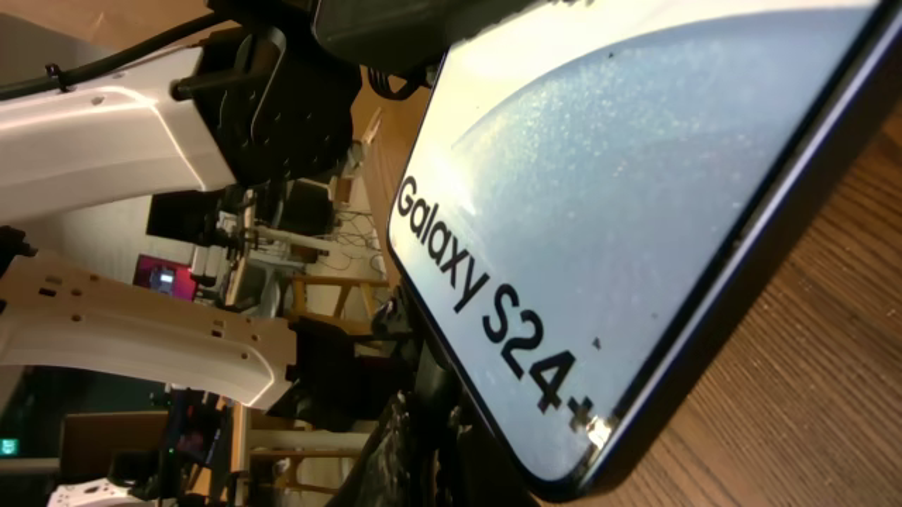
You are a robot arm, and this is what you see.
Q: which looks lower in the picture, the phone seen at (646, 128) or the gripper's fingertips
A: the gripper's fingertips
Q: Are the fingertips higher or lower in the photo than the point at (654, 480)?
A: higher
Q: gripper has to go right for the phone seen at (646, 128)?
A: yes
